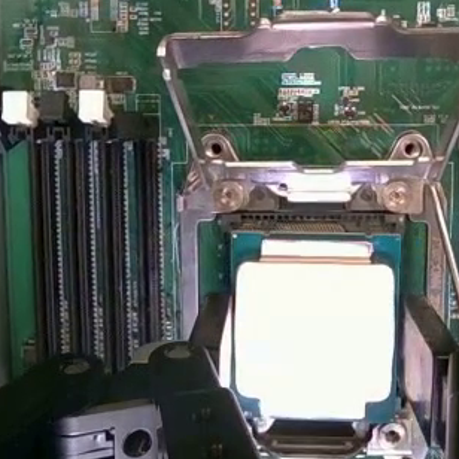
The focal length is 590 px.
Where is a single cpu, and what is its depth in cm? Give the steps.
Pixel: (313, 337)
Endpoints: (309, 419), (312, 235)
Size in the image = √((312 − 309)² + (419 − 235)²) = 184 px
Actual size ≈ 4.6 cm
Depth = focal length × actual size ÷ size in the image = 590 × 4.6 ÷ 184 = 14.8 cm
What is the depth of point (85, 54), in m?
0.17
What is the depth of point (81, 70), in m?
0.17
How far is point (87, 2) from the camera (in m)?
0.17
